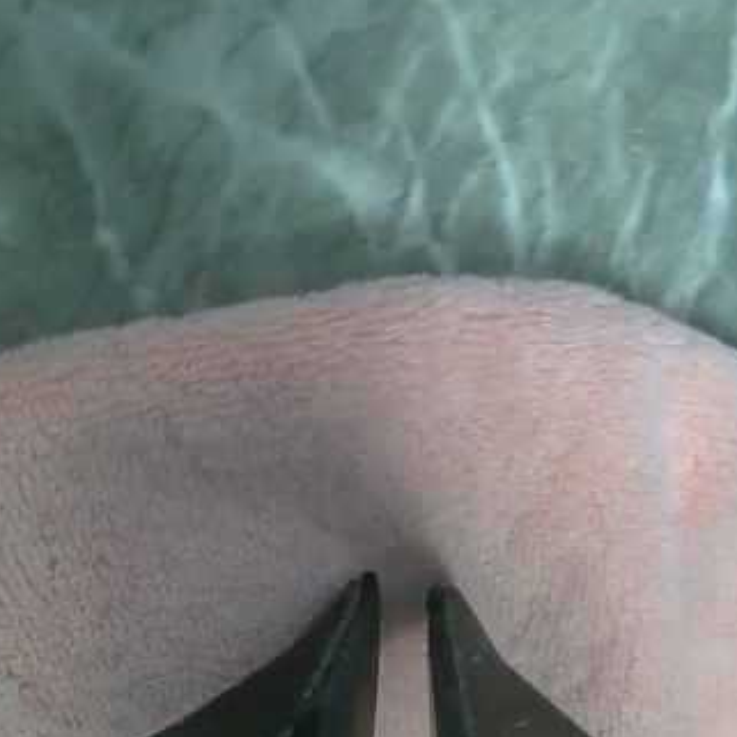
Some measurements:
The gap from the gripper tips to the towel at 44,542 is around 6 cm.
